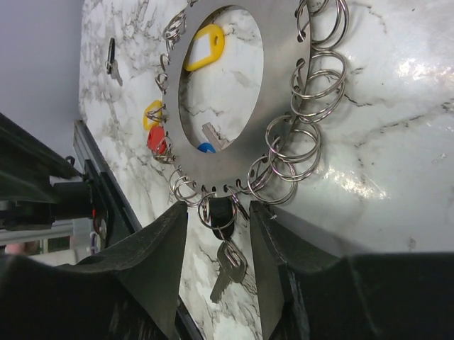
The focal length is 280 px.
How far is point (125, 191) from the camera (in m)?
0.35
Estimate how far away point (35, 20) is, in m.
0.56
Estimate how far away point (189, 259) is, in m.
0.22
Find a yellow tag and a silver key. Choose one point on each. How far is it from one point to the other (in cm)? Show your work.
Yellow tag: at (207, 46), depth: about 18.2 cm
Silver key: at (232, 261), depth: about 17.2 cm
Gap across the image: about 13.9 cm
Depth gap = 18.2 - 17.2 = 1.0 cm
Straight-line distance = sqrt(gap across the image^2 + depth gap^2) = sqrt(13.9^2 + 1.0^2) = 13.9 cm
